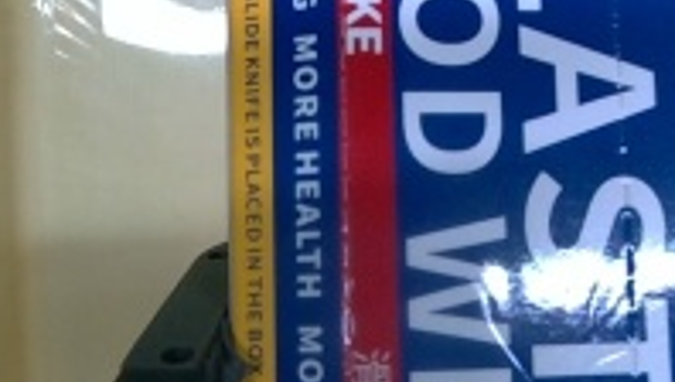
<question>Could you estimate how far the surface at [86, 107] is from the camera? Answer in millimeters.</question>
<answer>~244 millimeters</answer>
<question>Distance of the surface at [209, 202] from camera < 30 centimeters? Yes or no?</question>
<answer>Yes</answer>
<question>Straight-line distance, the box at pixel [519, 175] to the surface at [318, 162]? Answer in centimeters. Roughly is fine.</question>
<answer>~2 centimeters</answer>
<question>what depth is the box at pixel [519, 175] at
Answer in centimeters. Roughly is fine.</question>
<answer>~8 centimeters</answer>
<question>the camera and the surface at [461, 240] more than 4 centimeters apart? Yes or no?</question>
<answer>Yes</answer>
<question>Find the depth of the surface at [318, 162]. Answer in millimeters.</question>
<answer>~79 millimeters</answer>
